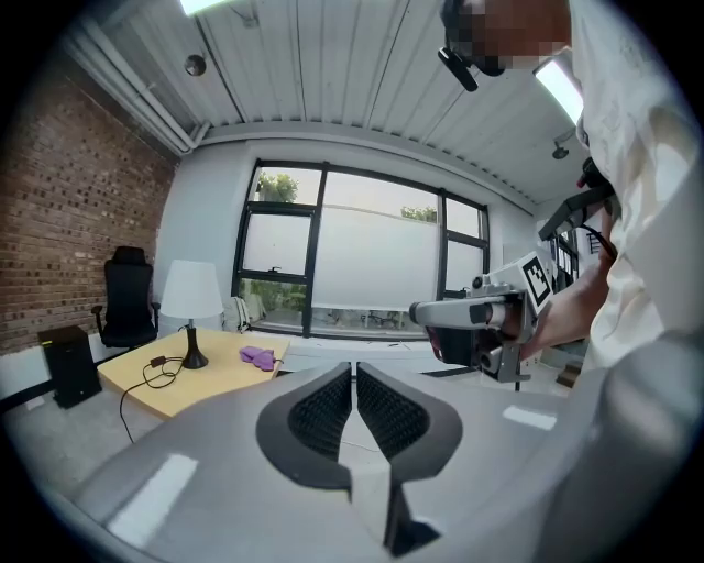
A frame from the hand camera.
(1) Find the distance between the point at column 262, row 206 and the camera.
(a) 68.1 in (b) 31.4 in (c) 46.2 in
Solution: a
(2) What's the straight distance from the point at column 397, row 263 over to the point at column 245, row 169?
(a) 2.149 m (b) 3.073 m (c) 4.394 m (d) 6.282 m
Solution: a
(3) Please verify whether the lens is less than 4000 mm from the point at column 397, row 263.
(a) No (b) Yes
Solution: b
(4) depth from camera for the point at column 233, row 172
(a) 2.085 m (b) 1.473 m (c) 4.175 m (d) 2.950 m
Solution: b
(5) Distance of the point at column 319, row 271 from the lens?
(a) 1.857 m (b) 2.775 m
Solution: a
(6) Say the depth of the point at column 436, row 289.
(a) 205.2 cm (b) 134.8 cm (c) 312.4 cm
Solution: a
